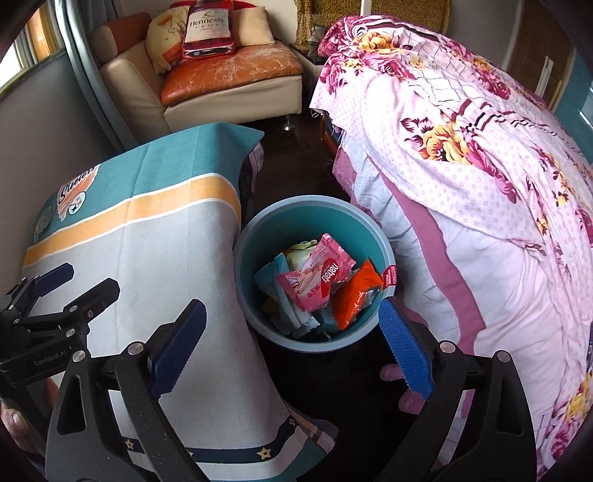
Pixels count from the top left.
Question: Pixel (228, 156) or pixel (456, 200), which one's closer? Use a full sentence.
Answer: Comparing pixel (456, 200) and pixel (228, 156), the smaller distance from the camera belongs to pixel (456, 200).

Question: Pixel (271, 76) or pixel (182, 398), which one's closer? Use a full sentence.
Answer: Comparing pixel (182, 398) and pixel (271, 76), the smaller distance from the camera belongs to pixel (182, 398).

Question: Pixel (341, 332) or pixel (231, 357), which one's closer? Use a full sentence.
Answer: Comparing pixel (231, 357) and pixel (341, 332), the smaller distance from the camera belongs to pixel (231, 357).

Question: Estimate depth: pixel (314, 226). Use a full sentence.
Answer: In camera coordinates, pixel (314, 226) has a depth of 400 mm.

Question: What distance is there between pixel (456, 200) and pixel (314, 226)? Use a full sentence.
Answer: Pixel (456, 200) and pixel (314, 226) sit about 240 mm from each other.

